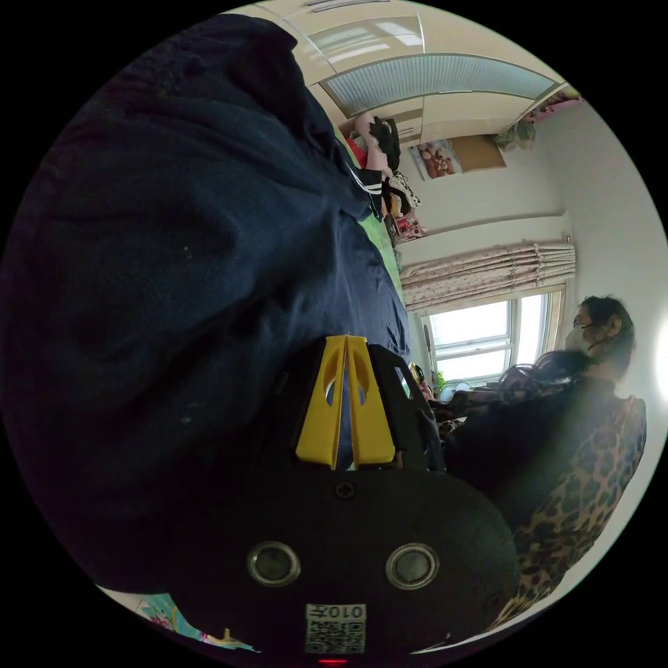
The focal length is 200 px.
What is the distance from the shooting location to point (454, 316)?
3125mm

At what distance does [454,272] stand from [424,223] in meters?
0.824

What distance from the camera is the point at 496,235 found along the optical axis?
1.912 m

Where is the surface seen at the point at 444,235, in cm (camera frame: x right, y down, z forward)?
(150.0, -145.5, 221.5)

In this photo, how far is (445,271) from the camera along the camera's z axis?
7.426 ft

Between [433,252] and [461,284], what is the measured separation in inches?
23.69

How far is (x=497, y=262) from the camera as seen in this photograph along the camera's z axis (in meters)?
1.919

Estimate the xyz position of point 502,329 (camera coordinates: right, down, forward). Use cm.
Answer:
(323.0, -22.4, 296.0)

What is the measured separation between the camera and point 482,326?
3062 mm

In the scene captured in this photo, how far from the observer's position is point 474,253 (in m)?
2.135

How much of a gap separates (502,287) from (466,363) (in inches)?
71.80

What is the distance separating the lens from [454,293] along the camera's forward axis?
7.981ft

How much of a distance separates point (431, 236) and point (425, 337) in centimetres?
164.0

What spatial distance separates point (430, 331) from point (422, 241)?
62.03 inches

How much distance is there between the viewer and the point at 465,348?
10.869ft

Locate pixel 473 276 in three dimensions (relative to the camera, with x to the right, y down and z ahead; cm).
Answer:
(181.3, -85.1, 211.9)

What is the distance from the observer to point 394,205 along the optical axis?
1.883 meters
